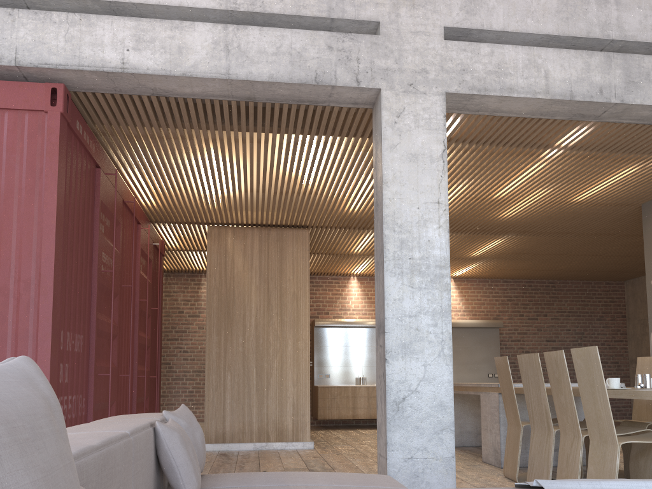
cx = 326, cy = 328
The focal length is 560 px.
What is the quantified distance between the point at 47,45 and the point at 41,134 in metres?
0.64

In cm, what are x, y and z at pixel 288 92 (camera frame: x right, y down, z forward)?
(-30, -189, 445)

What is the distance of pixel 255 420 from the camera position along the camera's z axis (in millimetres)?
7872

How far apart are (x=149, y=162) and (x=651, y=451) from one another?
537cm

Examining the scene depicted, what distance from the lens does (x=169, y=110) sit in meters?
4.76

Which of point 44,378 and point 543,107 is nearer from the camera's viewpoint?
point 44,378

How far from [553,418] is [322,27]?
421 cm

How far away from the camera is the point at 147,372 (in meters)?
7.58

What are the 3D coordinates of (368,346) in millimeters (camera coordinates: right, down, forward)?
(909, 382, 11811)

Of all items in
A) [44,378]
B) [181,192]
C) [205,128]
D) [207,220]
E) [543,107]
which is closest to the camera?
[44,378]

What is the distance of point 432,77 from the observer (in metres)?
4.46

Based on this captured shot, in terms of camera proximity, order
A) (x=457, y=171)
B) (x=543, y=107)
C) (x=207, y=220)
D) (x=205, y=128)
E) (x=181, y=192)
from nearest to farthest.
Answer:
(x=543, y=107) < (x=205, y=128) < (x=457, y=171) < (x=181, y=192) < (x=207, y=220)

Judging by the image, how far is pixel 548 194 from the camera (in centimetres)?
696

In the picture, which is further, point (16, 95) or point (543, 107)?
point (543, 107)

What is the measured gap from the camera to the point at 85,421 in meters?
4.93

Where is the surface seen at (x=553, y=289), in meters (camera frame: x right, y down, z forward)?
(5.27, -0.91, 12.93)

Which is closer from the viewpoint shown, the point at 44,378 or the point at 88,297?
the point at 44,378

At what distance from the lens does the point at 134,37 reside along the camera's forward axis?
419 centimetres

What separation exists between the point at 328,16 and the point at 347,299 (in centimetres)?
810

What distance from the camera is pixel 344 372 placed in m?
11.7

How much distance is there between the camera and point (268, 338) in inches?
315

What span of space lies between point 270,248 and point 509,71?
435cm

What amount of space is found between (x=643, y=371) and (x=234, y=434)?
510cm
